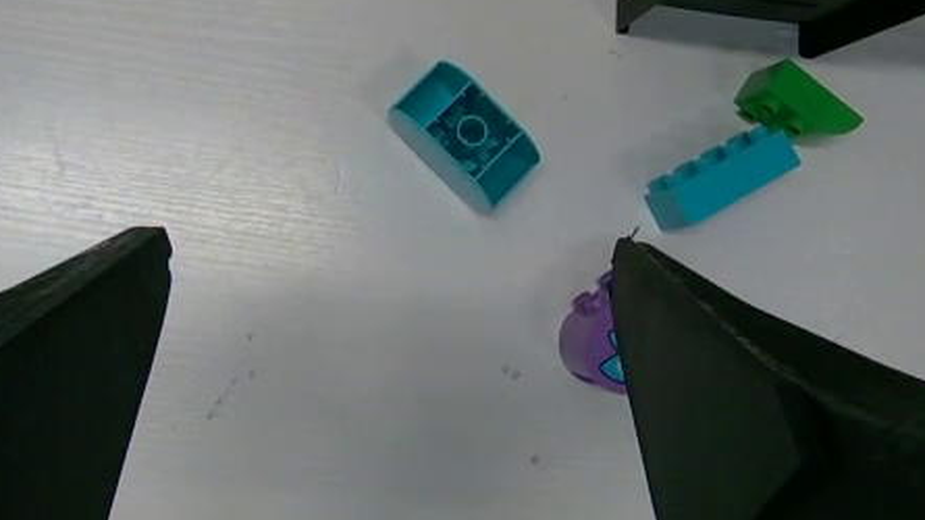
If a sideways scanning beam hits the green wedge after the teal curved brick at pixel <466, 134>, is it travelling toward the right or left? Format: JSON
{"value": "right"}
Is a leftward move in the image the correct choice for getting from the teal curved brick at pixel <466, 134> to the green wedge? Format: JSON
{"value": "no"}
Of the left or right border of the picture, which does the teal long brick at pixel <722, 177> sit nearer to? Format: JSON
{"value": "right"}
